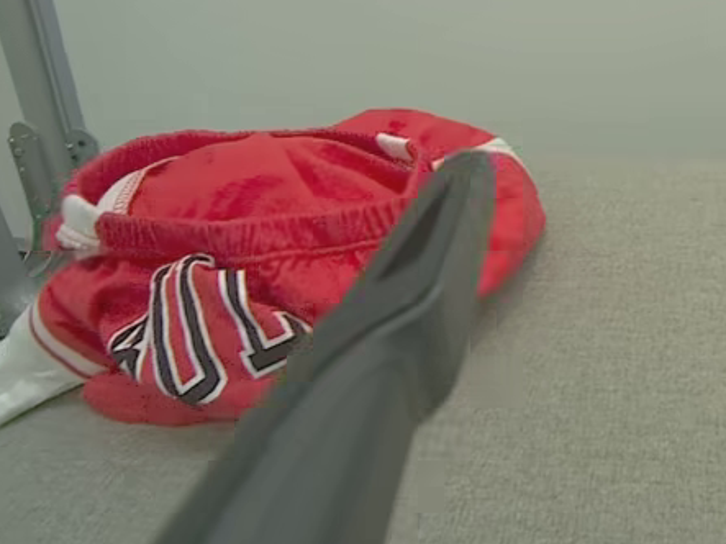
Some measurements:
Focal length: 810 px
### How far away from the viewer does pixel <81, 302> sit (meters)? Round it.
roughly 0.37 m

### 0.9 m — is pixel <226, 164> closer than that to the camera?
yes

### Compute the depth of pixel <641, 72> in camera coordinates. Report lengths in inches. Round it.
roughly 30 in

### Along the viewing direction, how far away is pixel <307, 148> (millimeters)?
roughly 389 mm

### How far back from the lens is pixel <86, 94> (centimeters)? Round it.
roughly 104 cm

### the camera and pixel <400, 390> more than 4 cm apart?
yes

